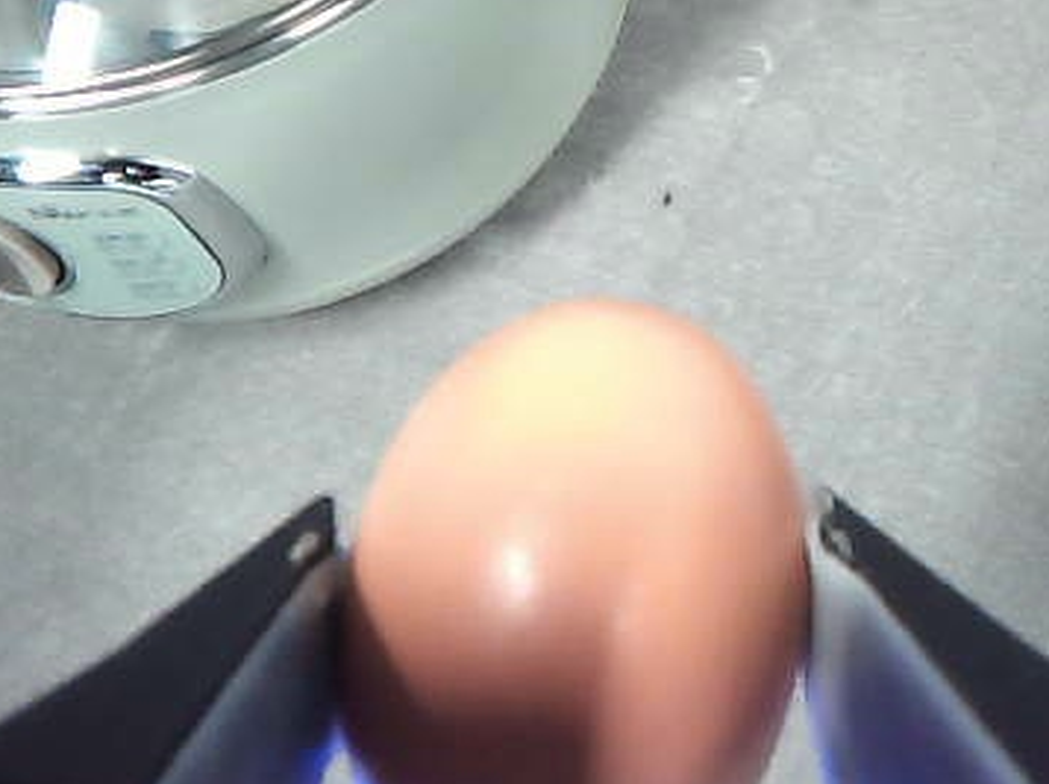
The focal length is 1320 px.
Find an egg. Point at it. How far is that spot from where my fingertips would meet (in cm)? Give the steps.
Where the fingertips would meet: at (571, 530), depth ≈ 13.4 cm
Egg: at (580, 600), depth ≈ 10.2 cm
Ahead = object depth - fingertip depth = 10.2 - 13.4 = -3.2 cm
Right of the fingertips ≈ 0.1 cm
Down from the fingertips ≈ -0.1 cm
Total distance = √(ahead² + right² + down²) = √((-3.2)² + 0.1² + (-0.1)²) = 3.2 cm
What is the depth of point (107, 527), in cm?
38.5
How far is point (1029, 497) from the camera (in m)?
0.359
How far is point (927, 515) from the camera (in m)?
0.361
